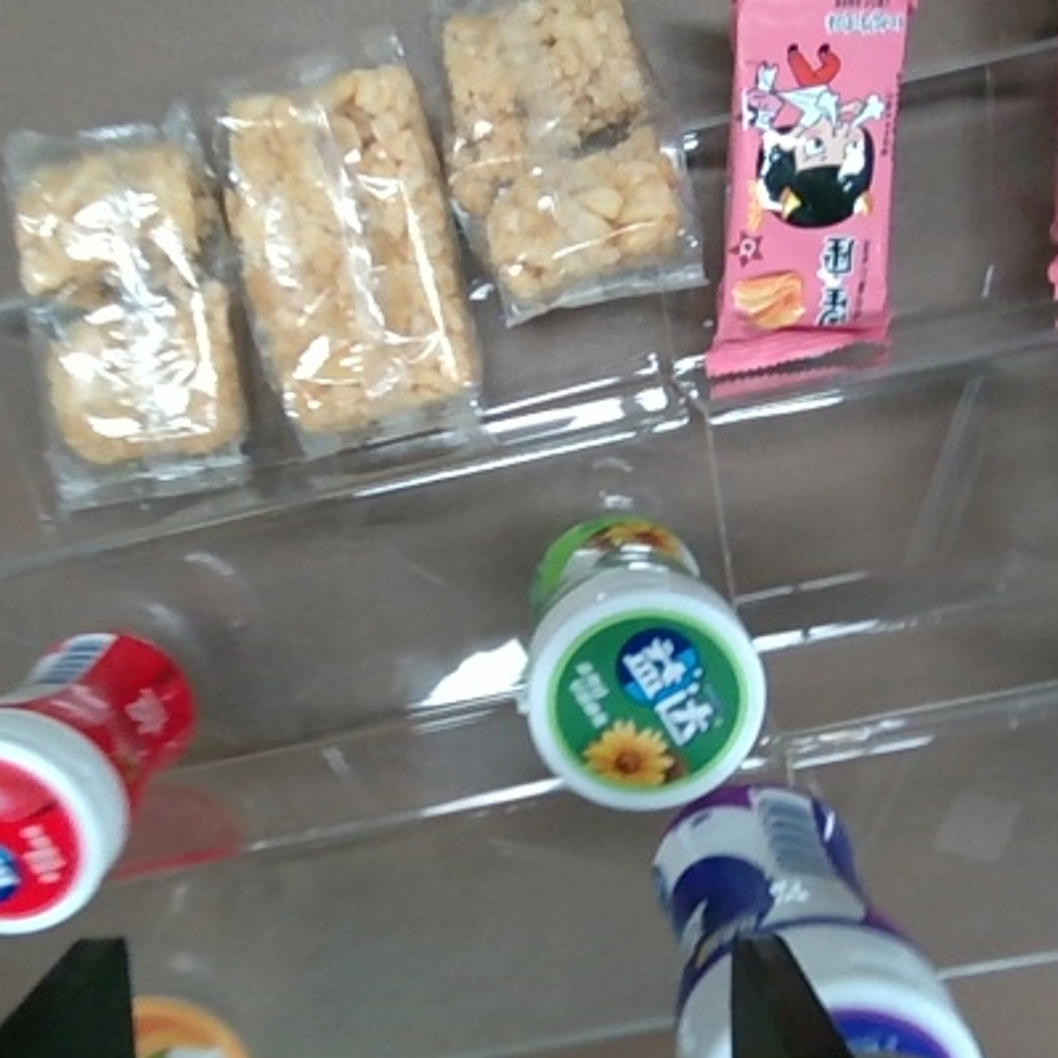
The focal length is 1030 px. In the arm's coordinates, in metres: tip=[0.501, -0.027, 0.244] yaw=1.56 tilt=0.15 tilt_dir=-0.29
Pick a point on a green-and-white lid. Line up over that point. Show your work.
Green-and-white lid: pixel (645, 690)
Going straight down, the gripper lands at: (506, 563)
Error right in the image ≈ 0.038 m
Error up in the image ≈ 0.009 m (measured parallel to the ground, though from here the point appears below the landing spot)
Image right, in the arm's axes = (cos(yaw), sin(yaw)) = (cos(1.56), sin(1.56)) = (0.011, 1.000)
Image up, in the arm's axes = (-sin(yaw), cos(yaw)) = (-1.000, 0.011)
Move = error right × image right + error up × image up = 0.038 × (0.011, 1.000) + 0.009 × (-1.000, 0.011) = (-0.009, 0.038) m
New position = tip + move = (0.501, -0.027) + (-0.009, 0.038) = (0.492, 0.011) m
Distance to move = √((-0.009)² + 0.038²) = 0.039 m
Lined up before the move (within 0.02 m)? 0.039 ≥ 0.02, so no
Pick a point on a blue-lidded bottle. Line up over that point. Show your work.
Blue-lidded bottle: pixel (871, 977)
Going straight down, the gripper lands at: (506, 563)
Error right in the image ≈ 0.074 m
Error up in the image ≈ -0.024 m
Image right, in the arm's axes = (cos(yaw), sin(yaw)) = (cos(1.56), sin(1.56)) = (0.011, 1.000)
Image up, in the arm's axes = (-sin(yaw), cos(yaw)) = (-1.000, 0.011)
Move = error right × image right + error up × image up = 0.074 × (0.011, 1.000) + (-0.024) × (-1.000, 0.011) = (0.025, 0.074) m
New position = tip + move = (0.501, -0.027) + (0.025, 0.074) = (0.526, 0.047) m
Distance to move = √(0.025² + 0.074²) = 0.078 m
Lined up before the move (within 0.02 m)? 0.078 ≥ 0.02, so no
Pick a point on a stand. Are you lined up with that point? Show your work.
Stand: pixel (441, 833)
Going straight down, the gripper lands at: (506, 563)
Error right in the image ≈ -0.023 m
Error up in the image ≈ -0.084 m
Image right, in the arm's axes = (cos(yaw), sin(yaw)) = (cos(1.56), sin(1.56)) = (0.011, 1.000)
Image up, in the arm's axes = (-sin(yaw), cos(yaw)) = (-1.000, 0.011)
Move = error right × image right + error up × image up = -0.023 × (0.011, 1.000) + (-0.084) × (-1.000, 0.011) = (0.084, -0.024) m
New position = tip + move = (0.501, -0.027) + (0.084, -0.024) = (0.585, -0.051) m
Distance to move = √(0.084² + (-0.024)²) = 0.087 m
Lined up (within 0.02 m)? 0.087 ≥ 0.02, so no
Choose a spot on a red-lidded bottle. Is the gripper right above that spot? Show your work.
Red-lidded bottle: pixel (14, 807)
Going straight down, the gripper lands at: (506, 563)
Error right in the image ≈ -0.111 m
Error up in the image ≈ -0.018 m
Image right, in the arm's axes = (cos(yaw), sin(yaw)) = (cos(1.56), sin(1.56)) = (0.011, 1.000)
Image up, in the arm's axes = (-sin(yaw), cos(yaw)) = (-1.000, 0.011)
Move = error right × image right + error up × image up = -0.111 × (0.011, 1.000) + (-0.018) × (-1.000, 0.011) = (0.017, -0.111) m
New position = tip + move = (0.501, -0.027) + (0.017, -0.111) = (0.518, -0.138) m
Distance to move = √(0.017² + (-0.111)²) = 0.112 m
Lined up (within 0.02 m)? 0.112 ≥ 0.02, so no
